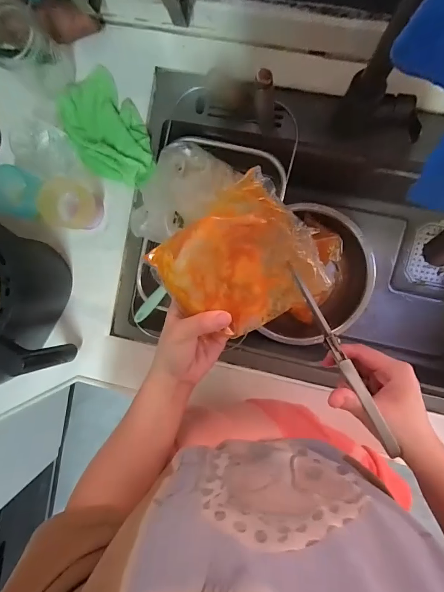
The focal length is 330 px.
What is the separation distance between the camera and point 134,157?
1.792 feet

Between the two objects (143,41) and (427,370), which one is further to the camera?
(427,370)

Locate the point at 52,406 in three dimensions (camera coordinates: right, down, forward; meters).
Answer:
(-0.632, 0.412, 1.223)

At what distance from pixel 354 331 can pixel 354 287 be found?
11.5 centimetres

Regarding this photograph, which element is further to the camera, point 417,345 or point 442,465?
point 417,345

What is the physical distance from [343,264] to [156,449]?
0.52 metres

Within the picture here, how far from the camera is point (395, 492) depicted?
44.2 cm

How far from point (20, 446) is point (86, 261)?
0.87 meters

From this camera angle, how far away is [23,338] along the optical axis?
508 millimetres

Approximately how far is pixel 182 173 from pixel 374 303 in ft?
1.63

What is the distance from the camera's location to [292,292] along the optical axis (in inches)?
12.82

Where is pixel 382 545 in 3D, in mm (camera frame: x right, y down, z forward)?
(114, 177, 231)

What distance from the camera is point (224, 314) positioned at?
13.39 inches

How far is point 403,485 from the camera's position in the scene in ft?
1.47

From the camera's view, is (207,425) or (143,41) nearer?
(207,425)

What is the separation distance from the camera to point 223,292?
1.122 ft

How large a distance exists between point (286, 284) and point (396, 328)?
0.53 metres

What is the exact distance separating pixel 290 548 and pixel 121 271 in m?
0.47

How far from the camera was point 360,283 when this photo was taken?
0.68 metres

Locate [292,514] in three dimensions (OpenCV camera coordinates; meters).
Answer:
(0.055, 0.171, 0.255)

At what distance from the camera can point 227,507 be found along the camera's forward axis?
25.9cm

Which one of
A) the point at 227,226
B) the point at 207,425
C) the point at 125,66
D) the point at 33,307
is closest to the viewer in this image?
the point at 227,226

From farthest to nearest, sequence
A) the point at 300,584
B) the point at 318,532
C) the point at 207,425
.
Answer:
the point at 207,425 → the point at 318,532 → the point at 300,584
